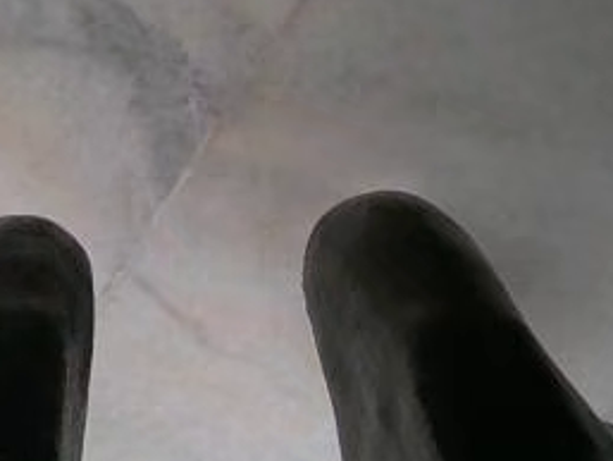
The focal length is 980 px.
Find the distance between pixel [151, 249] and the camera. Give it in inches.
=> about 26.2 in
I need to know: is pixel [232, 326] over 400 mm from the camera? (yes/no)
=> yes
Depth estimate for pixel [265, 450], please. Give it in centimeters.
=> about 67.1 cm
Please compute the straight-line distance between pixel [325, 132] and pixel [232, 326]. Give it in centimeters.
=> about 14.6 cm
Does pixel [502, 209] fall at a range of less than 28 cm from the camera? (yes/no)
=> no
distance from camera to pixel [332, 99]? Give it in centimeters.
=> about 66.4 cm
